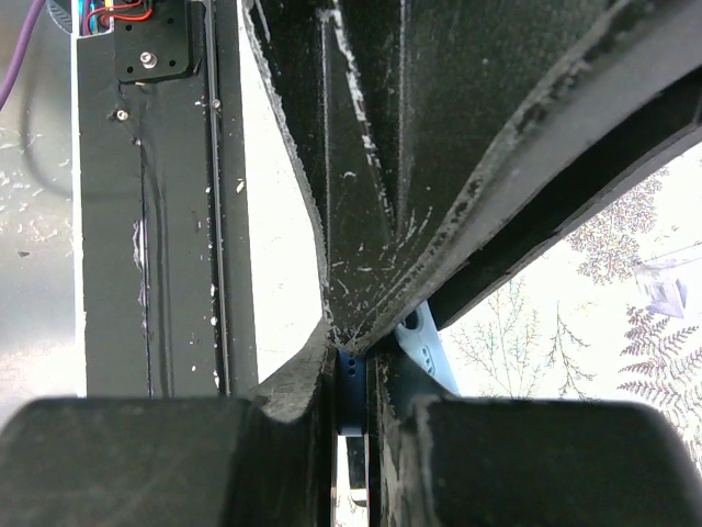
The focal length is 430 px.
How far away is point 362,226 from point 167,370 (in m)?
0.340

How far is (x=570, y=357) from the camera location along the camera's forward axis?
0.332 metres

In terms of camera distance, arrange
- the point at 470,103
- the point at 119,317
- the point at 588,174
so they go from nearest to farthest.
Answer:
the point at 470,103, the point at 588,174, the point at 119,317

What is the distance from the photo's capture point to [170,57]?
1.240 feet

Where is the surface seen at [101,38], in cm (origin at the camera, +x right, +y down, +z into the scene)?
(-23.5, -21.2, 39.2)

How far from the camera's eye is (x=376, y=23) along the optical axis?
2.51 inches

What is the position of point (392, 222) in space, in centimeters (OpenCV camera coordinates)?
(0.6, -0.8, 7.5)

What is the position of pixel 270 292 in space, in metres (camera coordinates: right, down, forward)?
(-0.071, 0.020, 0.361)

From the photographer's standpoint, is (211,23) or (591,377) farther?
(211,23)

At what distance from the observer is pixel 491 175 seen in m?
0.053

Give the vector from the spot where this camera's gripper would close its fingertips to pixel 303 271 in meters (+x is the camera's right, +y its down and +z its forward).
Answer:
(-0.042, -0.016, 0.210)

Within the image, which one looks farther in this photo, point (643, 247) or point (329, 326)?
point (643, 247)

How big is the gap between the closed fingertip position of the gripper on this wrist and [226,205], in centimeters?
26.2

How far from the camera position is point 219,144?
1.247 ft

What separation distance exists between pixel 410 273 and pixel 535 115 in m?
0.036

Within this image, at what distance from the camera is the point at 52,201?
387 mm

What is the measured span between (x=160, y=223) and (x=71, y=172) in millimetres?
99

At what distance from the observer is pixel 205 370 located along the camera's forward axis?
1.186 feet

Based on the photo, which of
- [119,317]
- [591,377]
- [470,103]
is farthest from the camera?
[119,317]

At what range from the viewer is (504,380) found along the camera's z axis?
1.102 ft

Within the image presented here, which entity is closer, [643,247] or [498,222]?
[498,222]

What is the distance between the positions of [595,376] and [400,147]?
0.331 m

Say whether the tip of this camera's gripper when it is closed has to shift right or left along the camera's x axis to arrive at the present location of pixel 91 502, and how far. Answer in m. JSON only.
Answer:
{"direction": "left", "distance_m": 0.017}

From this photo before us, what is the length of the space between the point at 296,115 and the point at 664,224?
1.164ft

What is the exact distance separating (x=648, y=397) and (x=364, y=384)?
0.318m

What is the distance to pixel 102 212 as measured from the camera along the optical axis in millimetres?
379

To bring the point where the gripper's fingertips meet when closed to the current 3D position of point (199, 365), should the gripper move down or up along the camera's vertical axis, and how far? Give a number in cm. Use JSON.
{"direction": "down", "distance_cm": 6.3}
